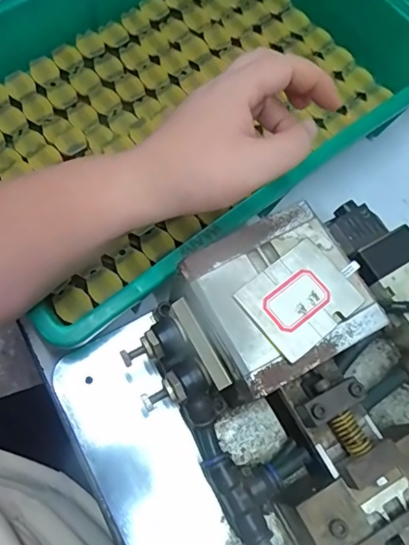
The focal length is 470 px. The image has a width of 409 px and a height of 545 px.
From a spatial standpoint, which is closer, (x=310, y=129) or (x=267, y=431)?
(x=310, y=129)

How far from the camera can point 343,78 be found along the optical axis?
48.1 cm

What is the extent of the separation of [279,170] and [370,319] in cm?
10.2

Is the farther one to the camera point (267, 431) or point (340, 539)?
point (267, 431)

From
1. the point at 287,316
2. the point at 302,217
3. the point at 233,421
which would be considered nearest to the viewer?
the point at 287,316

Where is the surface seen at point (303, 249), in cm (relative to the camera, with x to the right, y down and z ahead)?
(5.7, -1.3, 28.2)

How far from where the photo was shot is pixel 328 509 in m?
0.278

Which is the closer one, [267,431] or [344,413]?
[344,413]

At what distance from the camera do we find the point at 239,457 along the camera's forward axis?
0.333 m

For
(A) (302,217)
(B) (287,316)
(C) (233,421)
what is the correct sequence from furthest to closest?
(C) (233,421) → (A) (302,217) → (B) (287,316)

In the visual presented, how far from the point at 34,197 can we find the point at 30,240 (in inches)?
1.02

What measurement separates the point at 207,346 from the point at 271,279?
0.193ft

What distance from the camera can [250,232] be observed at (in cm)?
28.8

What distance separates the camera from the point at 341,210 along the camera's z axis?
38.1cm

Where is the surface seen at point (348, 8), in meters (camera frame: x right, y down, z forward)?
(0.139, -0.260, 0.479)

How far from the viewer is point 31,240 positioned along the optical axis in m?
0.260

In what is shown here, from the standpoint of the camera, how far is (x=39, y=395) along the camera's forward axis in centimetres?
50.5

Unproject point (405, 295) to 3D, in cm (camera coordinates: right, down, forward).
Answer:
(14.3, 1.6, 35.1)

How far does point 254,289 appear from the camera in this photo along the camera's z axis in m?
0.270

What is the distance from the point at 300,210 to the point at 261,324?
0.078 metres

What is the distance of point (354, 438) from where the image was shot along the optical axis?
282 millimetres

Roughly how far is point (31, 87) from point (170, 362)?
0.982 ft

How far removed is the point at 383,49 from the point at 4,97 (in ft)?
1.213
